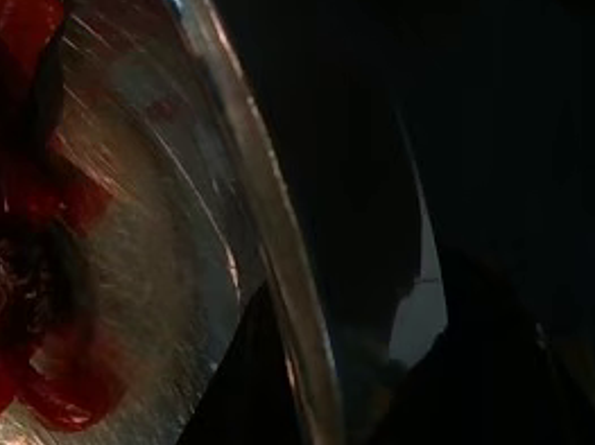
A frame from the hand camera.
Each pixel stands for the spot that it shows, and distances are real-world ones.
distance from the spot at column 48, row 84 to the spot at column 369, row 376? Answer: Roughly 8.5 cm in a straight line.
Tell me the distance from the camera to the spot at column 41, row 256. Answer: Approximately 14.0 cm.
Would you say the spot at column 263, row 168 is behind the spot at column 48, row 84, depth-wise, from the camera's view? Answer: No
